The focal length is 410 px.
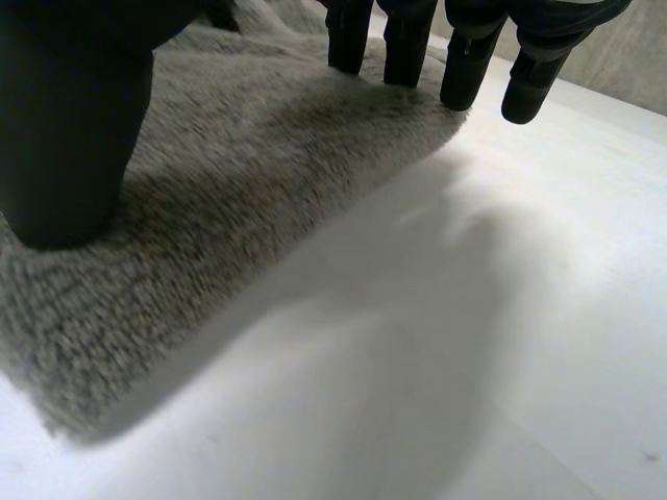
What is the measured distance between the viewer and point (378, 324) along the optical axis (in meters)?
0.136

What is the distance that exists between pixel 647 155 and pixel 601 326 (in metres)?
0.252

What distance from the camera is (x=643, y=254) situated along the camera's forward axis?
19.4cm

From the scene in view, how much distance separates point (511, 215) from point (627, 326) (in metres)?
0.072

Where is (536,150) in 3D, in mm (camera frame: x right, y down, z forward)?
(142, -66, 282)

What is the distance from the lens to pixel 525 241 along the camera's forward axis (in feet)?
0.611

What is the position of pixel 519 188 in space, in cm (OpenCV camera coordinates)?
(10.6, -3.3, 22.9)

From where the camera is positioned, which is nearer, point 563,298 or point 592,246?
point 563,298

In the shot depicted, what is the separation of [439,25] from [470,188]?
0.559m

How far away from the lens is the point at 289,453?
0.100 meters

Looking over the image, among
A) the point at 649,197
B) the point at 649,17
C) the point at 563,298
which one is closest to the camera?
the point at 563,298

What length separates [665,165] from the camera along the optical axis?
1.017ft

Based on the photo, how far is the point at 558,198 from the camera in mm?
228

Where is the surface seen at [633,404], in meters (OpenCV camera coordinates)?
(0.093, 0.048, 0.124)

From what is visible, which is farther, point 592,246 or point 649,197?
point 649,197

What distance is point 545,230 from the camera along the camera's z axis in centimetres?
19.7

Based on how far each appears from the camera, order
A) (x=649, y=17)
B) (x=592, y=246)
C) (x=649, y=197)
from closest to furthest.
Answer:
(x=592, y=246), (x=649, y=197), (x=649, y=17)

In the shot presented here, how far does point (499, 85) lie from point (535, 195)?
24.4 centimetres

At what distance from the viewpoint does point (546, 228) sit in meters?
0.198

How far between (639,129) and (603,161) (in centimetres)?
15.4

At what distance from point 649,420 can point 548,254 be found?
77mm

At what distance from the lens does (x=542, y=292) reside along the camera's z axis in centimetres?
16.0
